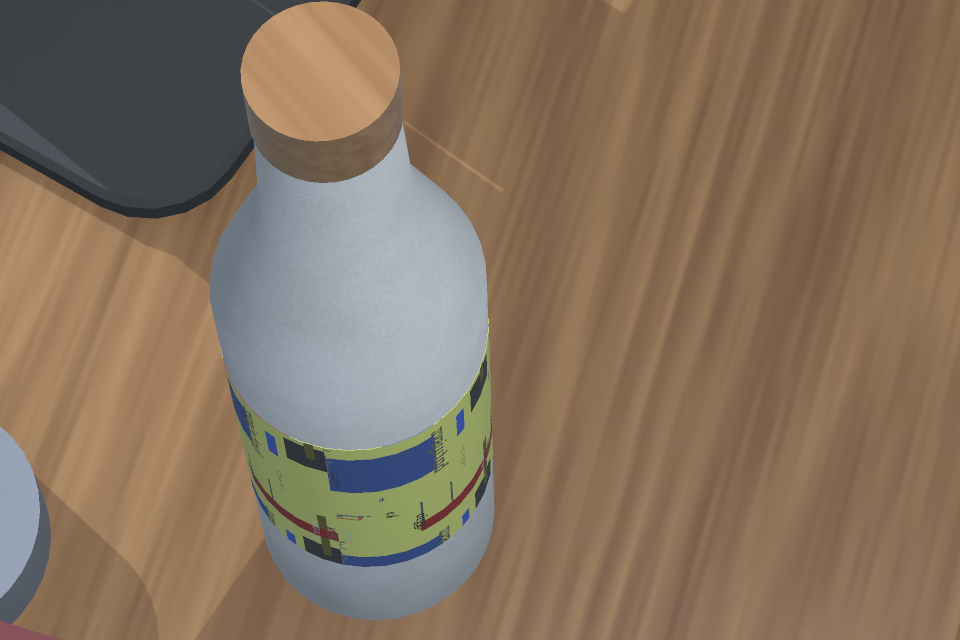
nearer the camera, the bottle @ column 354, row 329 or the spot at column 150, row 0 - the bottle @ column 354, row 329
depth at the spot at column 495, row 422 - 78.6 cm
the bottle @ column 354, row 329 ↔ the spot at column 495, row 422 distance - 16.9 cm
the spot at column 311, row 460 range from camera - 66.8 cm
